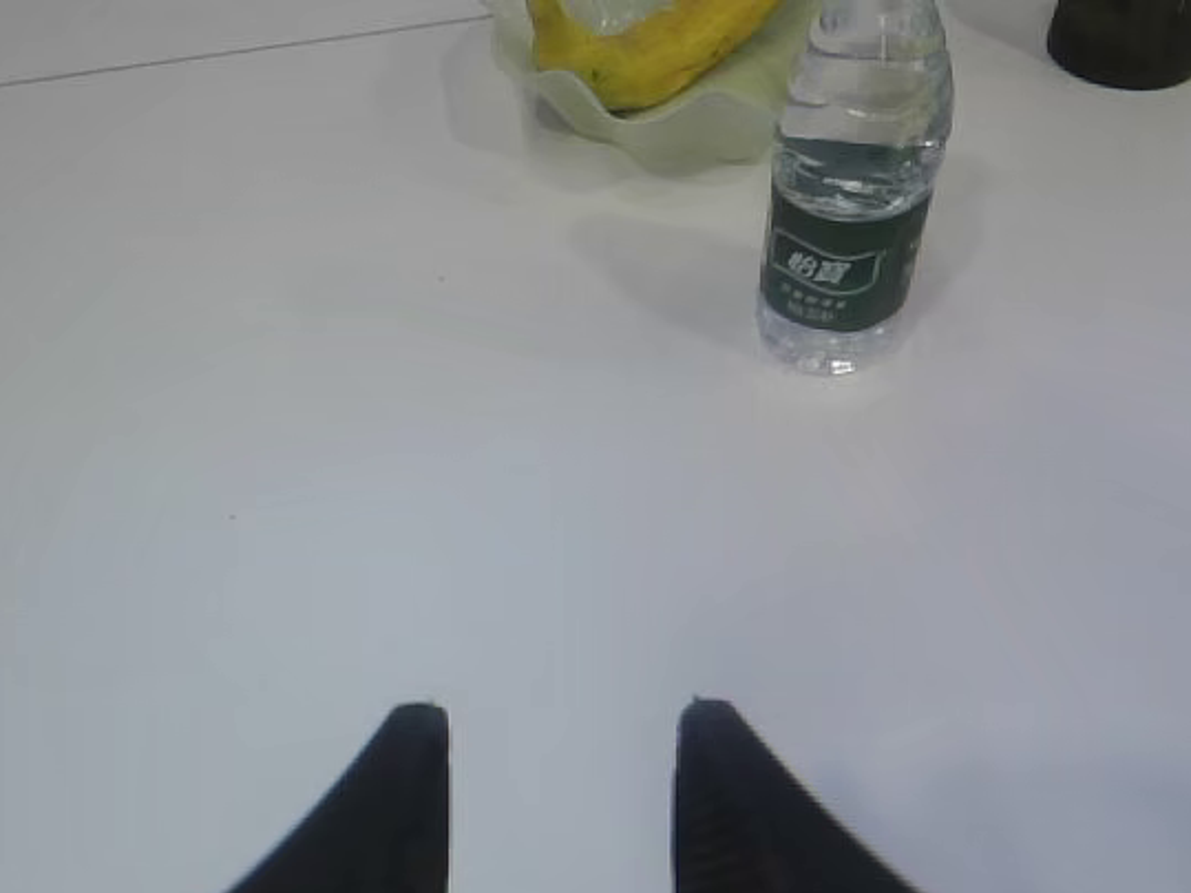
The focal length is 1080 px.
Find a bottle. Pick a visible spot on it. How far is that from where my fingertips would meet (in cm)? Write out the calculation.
Where the fingertips would meet: pixel (565, 815), depth ≈ 12.0 cm
Bottle: pixel (854, 195), depth ≈ 38.7 cm
Forward = object depth − fingertip depth = 38.7 − 12.0 = 26.7 cm
Right of the fingertips ≈ 10.8 cm
Down from the fingertips ≈ -14.1 cm
Straight-line distance = √(forward² + right² + down²) = √(26.7² + 10.8² + (-14.1)²) = 32.1 cm
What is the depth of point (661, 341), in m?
0.474
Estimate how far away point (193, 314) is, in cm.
50.6
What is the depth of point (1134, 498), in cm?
40.4
